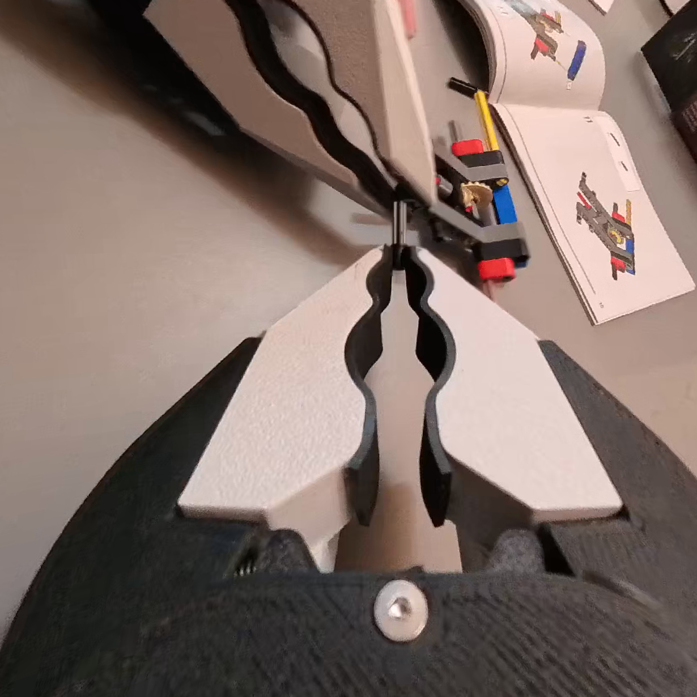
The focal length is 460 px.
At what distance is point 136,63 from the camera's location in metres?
0.166

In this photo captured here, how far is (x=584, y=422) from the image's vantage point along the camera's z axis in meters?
0.074

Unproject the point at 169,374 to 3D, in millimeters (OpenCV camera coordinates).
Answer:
(-50, 6, 143)

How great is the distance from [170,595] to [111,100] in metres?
0.163

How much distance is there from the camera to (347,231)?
178 millimetres

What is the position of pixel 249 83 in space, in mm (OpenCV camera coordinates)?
(-30, -84, 137)

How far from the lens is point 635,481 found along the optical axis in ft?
0.215

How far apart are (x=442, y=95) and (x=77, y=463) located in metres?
0.222

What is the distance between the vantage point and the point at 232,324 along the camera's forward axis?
0.153 metres

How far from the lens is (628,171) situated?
260mm

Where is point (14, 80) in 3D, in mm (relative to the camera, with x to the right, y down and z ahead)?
(-105, -88, 150)

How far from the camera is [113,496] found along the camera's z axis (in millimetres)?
73

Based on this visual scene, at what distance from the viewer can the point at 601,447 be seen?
7.0 centimetres

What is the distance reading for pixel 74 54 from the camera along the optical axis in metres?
0.159

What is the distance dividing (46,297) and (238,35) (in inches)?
3.66
